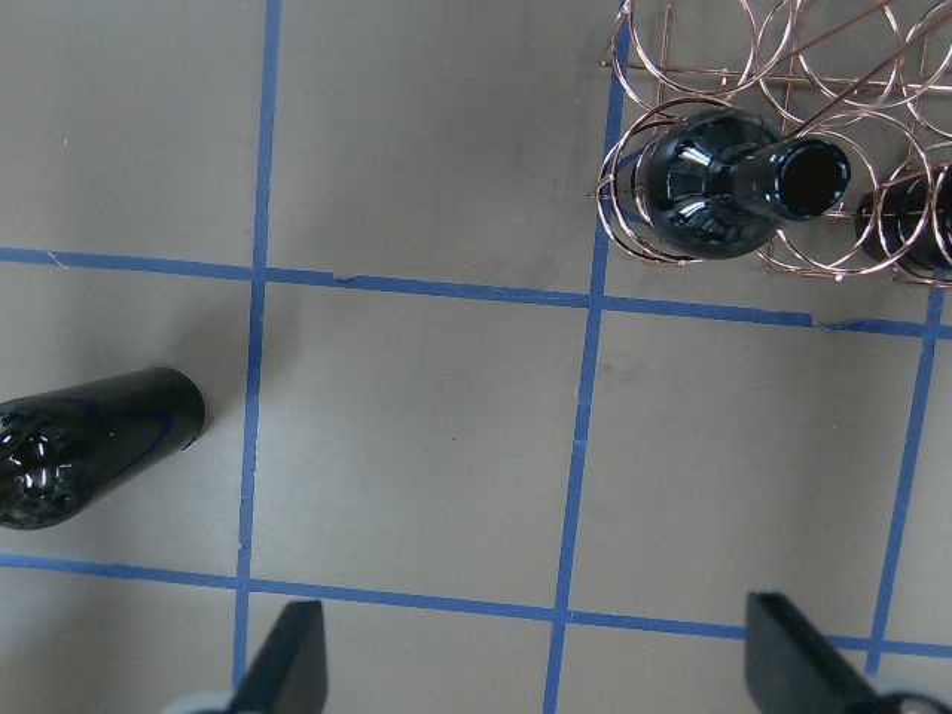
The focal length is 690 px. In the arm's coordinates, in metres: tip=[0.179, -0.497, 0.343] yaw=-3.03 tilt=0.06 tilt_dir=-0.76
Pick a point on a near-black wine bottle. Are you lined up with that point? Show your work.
Near-black wine bottle: pixel (75, 442)
Going straight down, the gripper lands at: (515, 405)
Offset right in the image ~ -0.237 m
Offset up in the image ~ 0.004 m
Image right, in the arm's axes = (cos(yaw), sin(yaw)) = (cos(-3.03), sin(-3.03)) = (-0.994, -0.111)
Image up, in the arm's axes = (-sin(yaw), cos(yaw)) = (0.111, -0.994)
Move = offset right * image right + offset up * image up = -0.237 * (-0.994, -0.111) + 0.004 * (0.111, -0.994) = (0.236, 0.022) m
New position = tip + move = (0.179, -0.497) + (0.236, 0.022) = (0.415, -0.475) m
Distance to move = sqrt(0.236**2 + 0.022**2) = 0.237 m
Lined up (within 0.02 m)? 0.237 >= 0.02, so no
